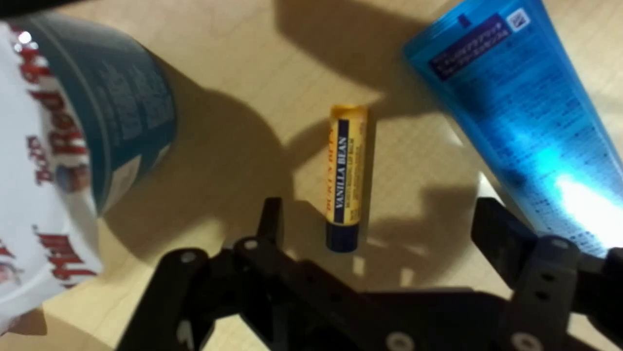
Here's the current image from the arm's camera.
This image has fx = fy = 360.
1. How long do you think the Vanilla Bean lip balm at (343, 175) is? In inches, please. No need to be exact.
Roughly 3 in
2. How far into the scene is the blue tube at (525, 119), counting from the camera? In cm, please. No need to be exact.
Roughly 14 cm
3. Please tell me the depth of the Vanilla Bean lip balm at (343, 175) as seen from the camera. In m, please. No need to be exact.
Roughly 0.15 m
